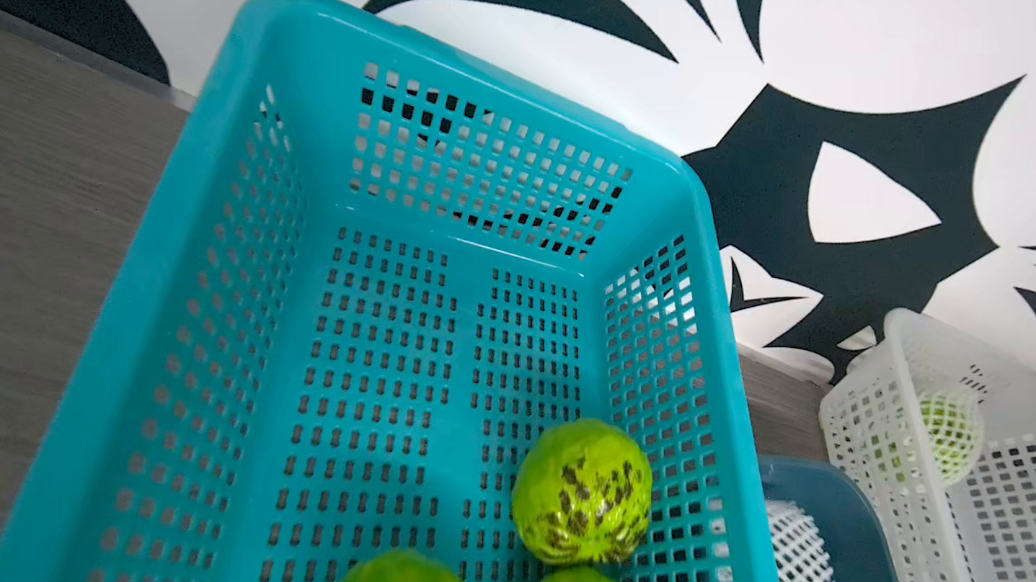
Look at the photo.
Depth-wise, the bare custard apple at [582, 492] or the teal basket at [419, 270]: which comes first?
The bare custard apple is nearer the lens.

